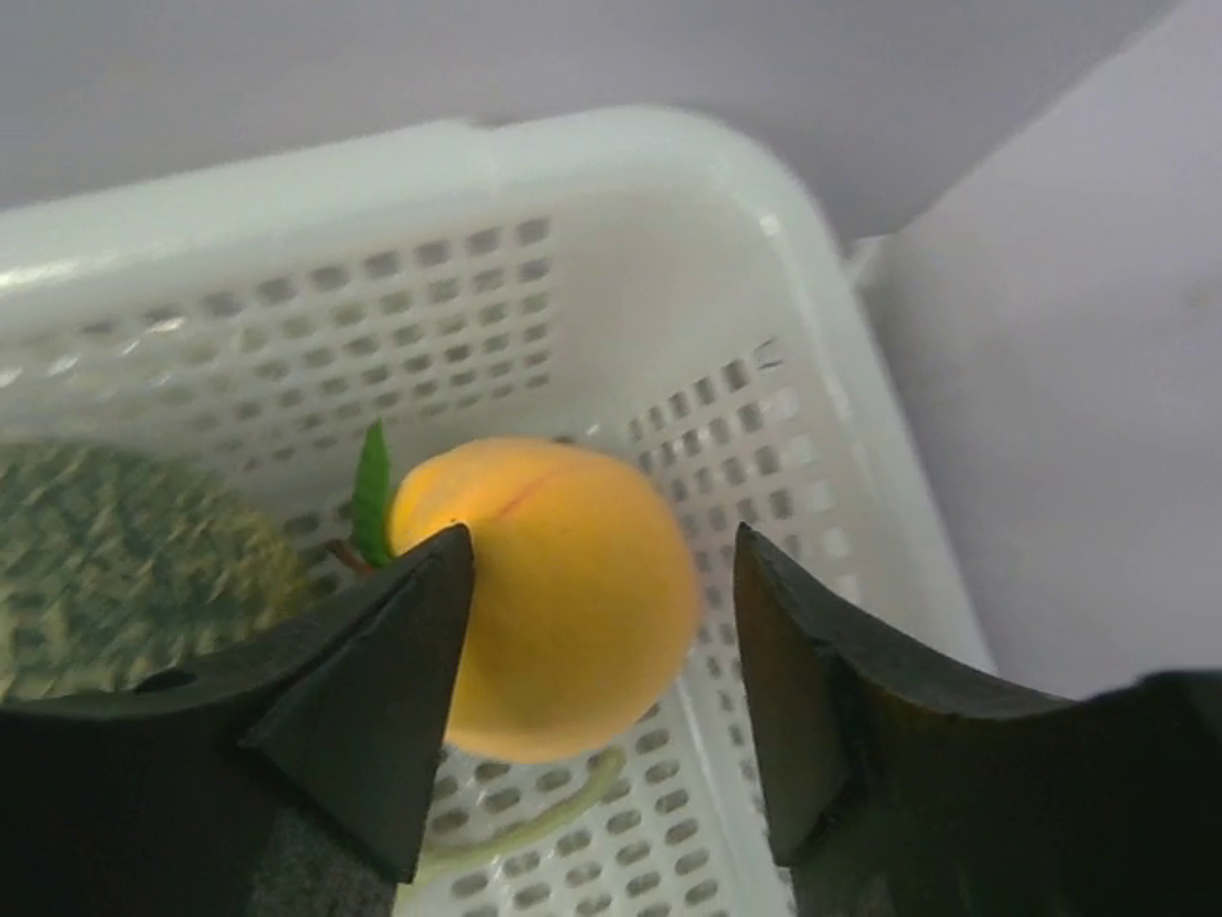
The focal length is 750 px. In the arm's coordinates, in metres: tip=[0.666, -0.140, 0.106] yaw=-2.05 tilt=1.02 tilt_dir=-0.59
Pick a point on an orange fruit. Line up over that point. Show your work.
Orange fruit: pixel (587, 591)
Spot straight below the gripper: (596, 547)
Error right in the image ~ -0.001 m
Error up in the image ~ -0.009 m
Image right, in the arm's axes = (cos(yaw), sin(yaw)) = (cos(-2.05), sin(-2.05)) = (-0.461, -0.887)
Image up, in the arm's axes = (-sin(yaw), cos(yaw)) = (0.887, -0.461)
Move = error right * image right + error up * image up = -0.001 * (-0.461, -0.887) + (-0.009) * (0.887, -0.461) = (-0.008, 0.005) m
Goal = tip + move = (0.666, -0.140) + (-0.008, 0.005) = (0.658, -0.135) m
Length of the move = sqrt((-0.008)**2 + 0.005**2) = 0.009 m
Lined up before the move (within 0.02 m)? 0.009 < 0.02, so yes
